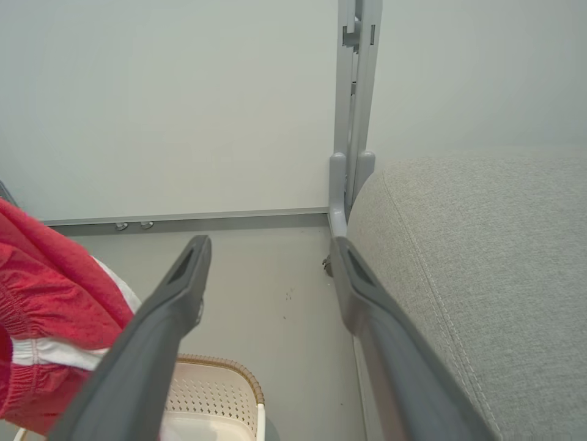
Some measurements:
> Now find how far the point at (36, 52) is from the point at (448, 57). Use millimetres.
around 878 mm
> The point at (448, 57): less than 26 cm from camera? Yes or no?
no
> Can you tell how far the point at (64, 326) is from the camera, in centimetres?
around 18.6 cm
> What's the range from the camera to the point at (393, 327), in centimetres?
around 7.4 cm
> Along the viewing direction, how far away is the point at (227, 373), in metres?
around 0.415 m
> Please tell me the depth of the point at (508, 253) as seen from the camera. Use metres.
around 0.288 m
